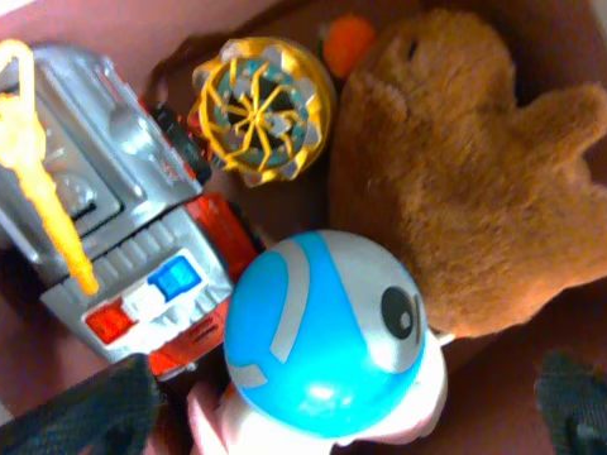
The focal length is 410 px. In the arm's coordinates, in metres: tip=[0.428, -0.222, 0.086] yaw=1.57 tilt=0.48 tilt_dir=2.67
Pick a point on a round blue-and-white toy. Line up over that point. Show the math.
Round blue-and-white toy: at (326, 329)
Where the gripper would land: (341, 362)
Error right in the image ≈ -0.003 m
Error up in the image ≈ 0.008 m
Image right, in the arm's axes = (cos(yaw), sin(yaw)) = (cos(1.57), sin(1.57)) = (0.001, 1.000)
Image up, in the arm's axes = (-sin(yaw), cos(yaw)) = (-1.000, 0.001)
Move = error right × image right + error up × image up = -0.003 × (0.001, 1.000) + 0.008 × (-1.000, 0.001) = (-0.008, -0.003) m
New position = tip + move = (0.428, -0.222) + (-0.008, -0.003) = (0.420, -0.225) m
Length of the move = √((-0.008)² + (-0.003)²) = 0.009 m
Already lined up (within 0.02 m)? 0.009 < 0.02, so yes
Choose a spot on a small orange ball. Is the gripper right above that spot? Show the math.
Small orange ball: at (352, 32)
Where the gripper would land: (341, 362)
Error right in the image ≈ 0.017 m
Error up in the image ≈ 0.110 m
Image right, in the arm's axes = (cos(yaw), sin(yaw)) = (cos(1.57), sin(1.57)) = (0.001, 1.000)
Image up, in the arm's axes = (-sin(yaw), cos(yaw)) = (-1.000, 0.001)
Move = error right × image right + error up × image up = 0.017 × (0.001, 1.000) + 0.110 × (-1.000, 0.001) = (-0.110, 0.017) m
New position = tip + move = (0.428, -0.222) + (-0.110, 0.017) = (0.318, -0.205) m
Length of the move = √((-0.110)² + 0.017²) = 0.111 m
Lined up (within 0.02 m)? 0.111 ≥ 0.02, so no
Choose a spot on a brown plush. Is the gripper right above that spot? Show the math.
Brown plush: at (460, 185)
Where the gripper would land: (341, 362)
Error right in the image ≈ 0.042 m
Error up in the image ≈ 0.047 m
Image right, in the arm's axes = (cos(yaw), sin(yaw)) = (cos(1.57), sin(1.57)) = (0.001, 1.000)
Image up, in the arm's axes = (-sin(yaw), cos(yaw)) = (-1.000, 0.001)
Move = error right × image right + error up × image up = 0.042 × (0.001, 1.000) + 0.047 × (-1.000, 0.001) = (-0.047, 0.042) m
New position = tip + move = (0.428, -0.222) + (-0.047, 0.042) = (0.381, -0.180) m
Length of the move = √((-0.047)² + 0.042²) = 0.063 m
Lined up (within 0.02 m)? 0.063 ≥ 0.02, so no
